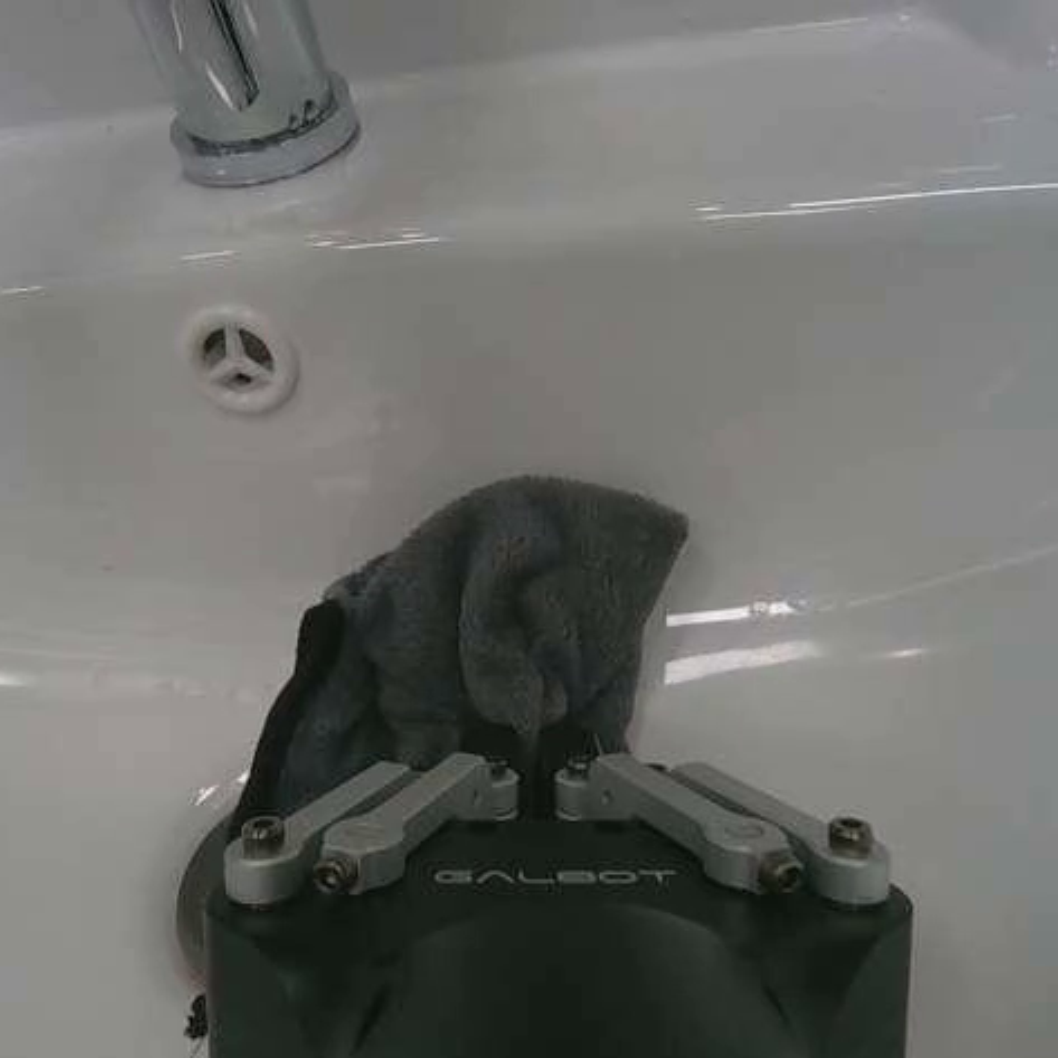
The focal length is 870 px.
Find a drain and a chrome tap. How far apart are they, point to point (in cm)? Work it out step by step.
Drain: at (247, 363), depth ≈ 20.3 cm
Chrome tap: at (265, 112), depth ≈ 20.5 cm
Gap in the image plane ≈ 6.0 cm
Depth gap = 20.5 − 20.3 = 0.2 cm
Straight-line distance = √(gap in the image plane² + depth gap²) = √(6.0² + 0.2²) = 6.0 cm
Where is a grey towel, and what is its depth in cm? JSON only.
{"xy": [504, 616], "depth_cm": 18.6}
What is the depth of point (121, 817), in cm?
23.9
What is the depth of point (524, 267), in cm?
18.8
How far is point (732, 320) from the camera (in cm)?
18.5
